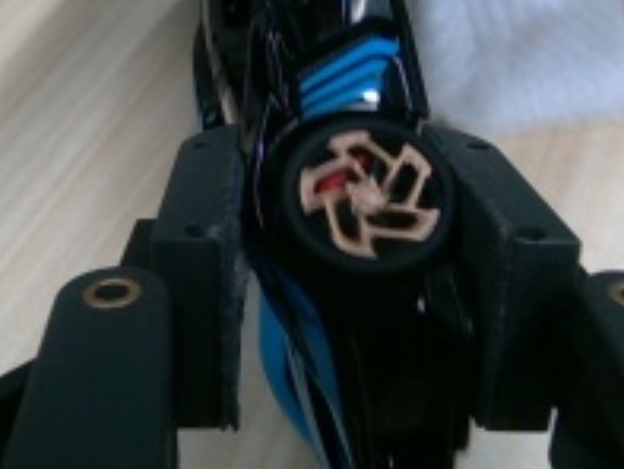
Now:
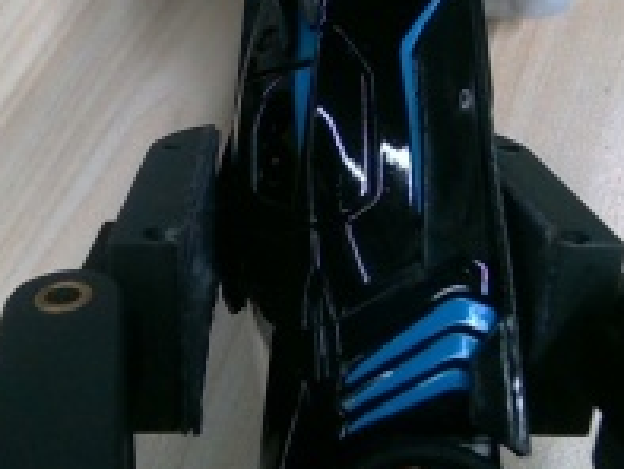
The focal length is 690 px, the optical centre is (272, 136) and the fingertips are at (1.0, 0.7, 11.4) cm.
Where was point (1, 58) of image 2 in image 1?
[52, 142]
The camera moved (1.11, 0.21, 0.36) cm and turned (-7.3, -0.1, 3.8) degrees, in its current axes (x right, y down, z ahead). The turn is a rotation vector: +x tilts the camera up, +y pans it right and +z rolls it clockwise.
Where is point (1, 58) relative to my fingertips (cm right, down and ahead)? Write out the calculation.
Same point in image 1: (52, 142)
Lens distortion: small
With the camera's turn undone = (52, 142) rotated by (7.3, 0.1, -3.8) degrees = (50, 68)
Disparity in x = 50 − 1 = 49 px
Pixels from centre = 50 − 272 = -222 px
Depth = (focal length × move right − pixels from centre × move ahead) / disparity = (690 × 1.11 − (-222) × 0.36) / 49 = (765.9 − (-79.92)) / 49 = 845.82 / 49 = 17.3 cm
Right of the camera = (x − centre x) × depth / focal length = (1 − 272) × 17.3 / 690 = -6.8 cm
Down from the camera = (y − centre y) × depth / focal length = (58 − 136) × 17.3 / 690 = -2.0 cm
From the fingertips = (right, down, depth) − fingertips = (-6.8, -2.0, 17.3) − (1.0, 0.7, 11.4) = (-7.8, -2.7, 5.9) cm
Is that point where the fingertips would close? no
